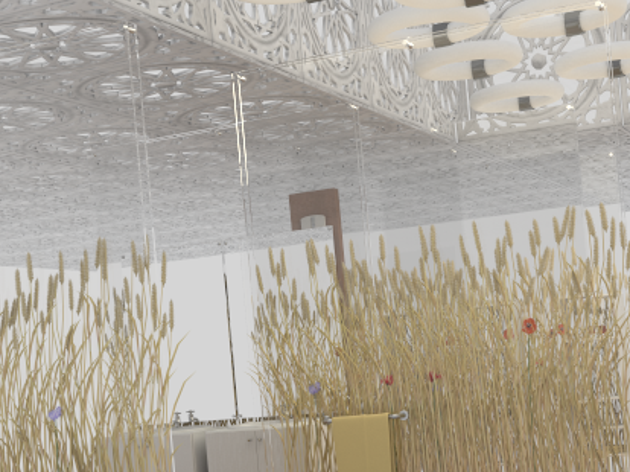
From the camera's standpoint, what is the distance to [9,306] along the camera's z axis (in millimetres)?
5803

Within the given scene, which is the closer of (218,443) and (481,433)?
(481,433)

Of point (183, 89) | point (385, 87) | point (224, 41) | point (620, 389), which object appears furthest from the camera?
point (183, 89)

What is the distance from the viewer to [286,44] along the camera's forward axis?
8.00 metres

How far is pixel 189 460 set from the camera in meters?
7.58

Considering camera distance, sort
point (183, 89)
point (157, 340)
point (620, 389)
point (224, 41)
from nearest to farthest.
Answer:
point (157, 340)
point (620, 389)
point (224, 41)
point (183, 89)

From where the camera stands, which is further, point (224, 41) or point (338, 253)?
point (224, 41)

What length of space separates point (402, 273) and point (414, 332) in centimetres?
29

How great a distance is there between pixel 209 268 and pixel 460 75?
2.40 metres

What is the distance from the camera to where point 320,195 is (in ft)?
21.8

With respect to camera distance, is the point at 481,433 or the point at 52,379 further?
the point at 481,433

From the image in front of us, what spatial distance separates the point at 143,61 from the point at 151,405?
2.34 meters

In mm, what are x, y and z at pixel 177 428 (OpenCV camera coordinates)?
(-830, 1163, 8094)

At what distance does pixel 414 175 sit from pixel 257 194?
2.64ft

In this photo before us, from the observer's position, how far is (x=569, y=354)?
6155mm

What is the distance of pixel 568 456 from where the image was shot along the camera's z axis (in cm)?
613

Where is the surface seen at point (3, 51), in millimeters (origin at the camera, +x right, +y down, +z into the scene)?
(-1355, -807, 5882)

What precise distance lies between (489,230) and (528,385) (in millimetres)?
731

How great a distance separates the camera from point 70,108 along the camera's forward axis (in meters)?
5.74

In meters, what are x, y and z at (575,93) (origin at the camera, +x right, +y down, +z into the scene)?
(1.14, -0.62, 6.22)

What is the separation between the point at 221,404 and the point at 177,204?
1.26m

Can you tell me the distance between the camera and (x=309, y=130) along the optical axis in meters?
6.68

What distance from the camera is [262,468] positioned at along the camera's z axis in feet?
24.3
